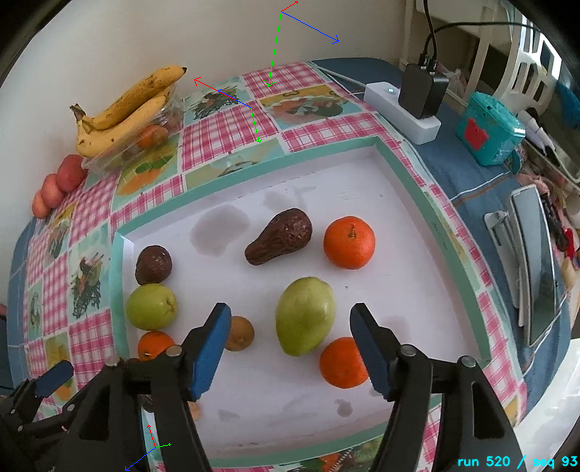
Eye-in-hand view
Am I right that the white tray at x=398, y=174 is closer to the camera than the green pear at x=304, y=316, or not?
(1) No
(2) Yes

(1) No

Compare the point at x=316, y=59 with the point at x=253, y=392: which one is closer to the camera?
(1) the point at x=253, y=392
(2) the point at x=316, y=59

(1) the point at x=253, y=392

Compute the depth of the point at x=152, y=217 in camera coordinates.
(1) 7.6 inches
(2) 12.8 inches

(1) 7.6 inches

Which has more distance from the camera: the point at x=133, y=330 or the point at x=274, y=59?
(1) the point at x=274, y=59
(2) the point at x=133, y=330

(1) the point at x=274, y=59

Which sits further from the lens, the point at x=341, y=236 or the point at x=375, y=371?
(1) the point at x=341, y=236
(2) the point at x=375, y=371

(1) the point at x=341, y=236

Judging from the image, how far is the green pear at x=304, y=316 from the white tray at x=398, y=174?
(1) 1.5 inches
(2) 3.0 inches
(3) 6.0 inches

(3) 6.0 inches

